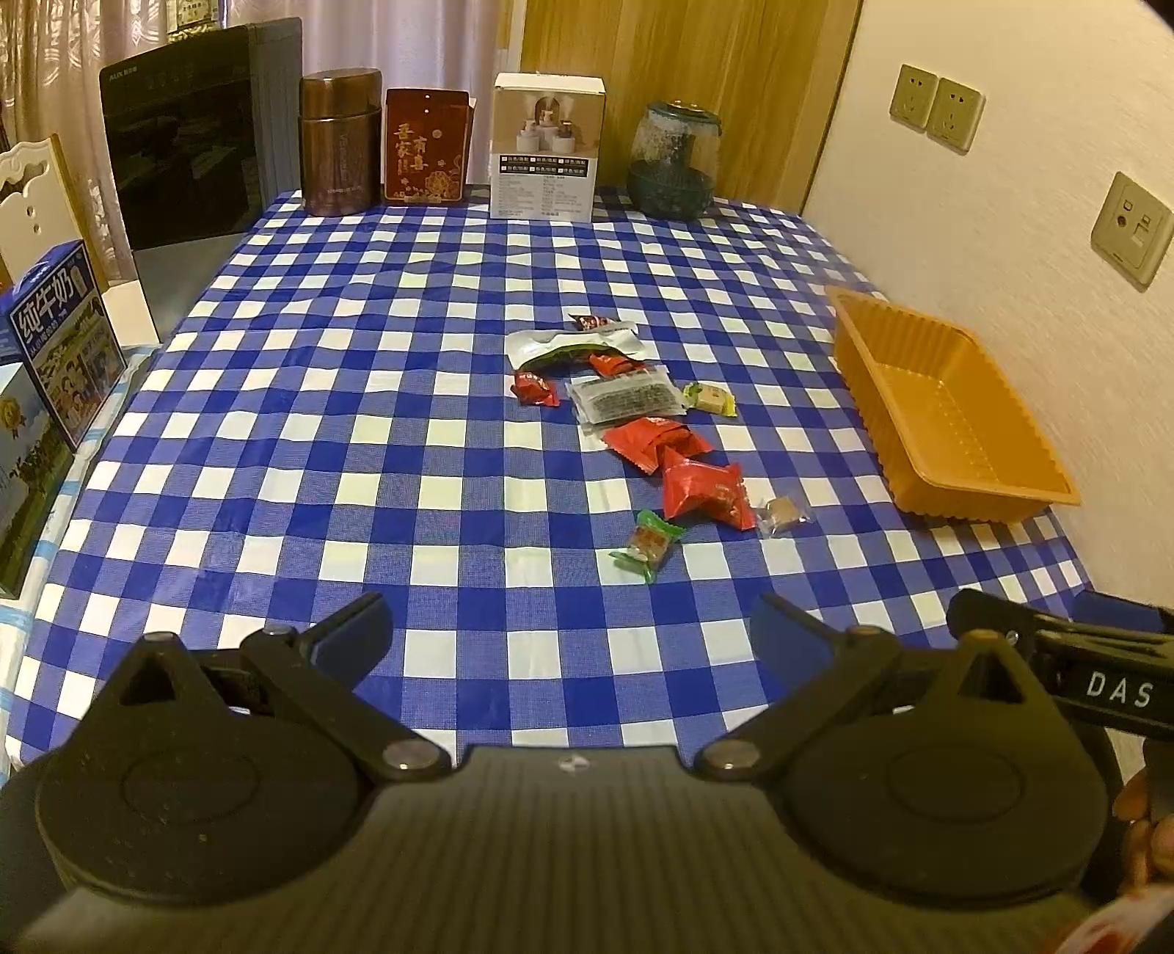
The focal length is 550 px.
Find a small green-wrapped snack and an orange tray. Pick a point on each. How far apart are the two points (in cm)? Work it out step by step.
Small green-wrapped snack: at (654, 534), depth ≈ 32.5 cm
Orange tray: at (960, 445), depth ≈ 45.2 cm
Offset across the image ≈ 34.9 cm
Depth offset = 45.2 − 32.5 = 12.7 cm
Straight-line distance = √(offset across the image² + depth offset²) = √(34.9² + 12.7²) = 37.1 cm
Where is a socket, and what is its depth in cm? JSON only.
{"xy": [910, 104], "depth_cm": 52.2}
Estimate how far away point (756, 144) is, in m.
0.741
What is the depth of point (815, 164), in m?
0.769
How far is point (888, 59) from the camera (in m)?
0.536
